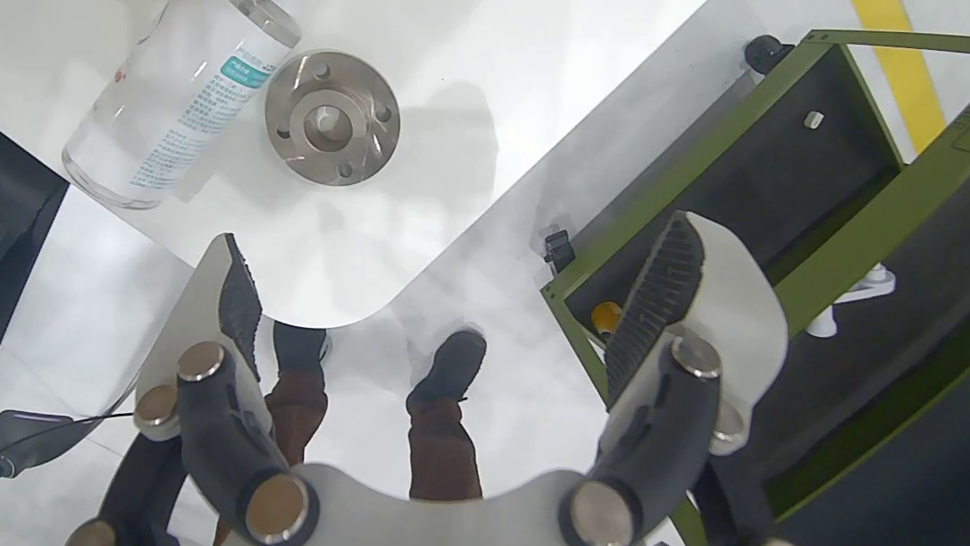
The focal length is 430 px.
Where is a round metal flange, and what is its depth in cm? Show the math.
Pixel: (332, 109)
Edge pixels: (265, 117), (399, 117)
Span in the image = 399 - 265 = 134 px
Actual span ≈ 5.6 cm
Distance from the camera = focal length · actual span / span in the image = 430 · 5.6 / 134 = 18.0 cm
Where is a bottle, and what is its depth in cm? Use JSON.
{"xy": [225, 30], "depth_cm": 13.8}
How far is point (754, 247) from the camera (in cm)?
85.5
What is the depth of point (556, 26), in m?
0.180
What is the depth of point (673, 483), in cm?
6.3
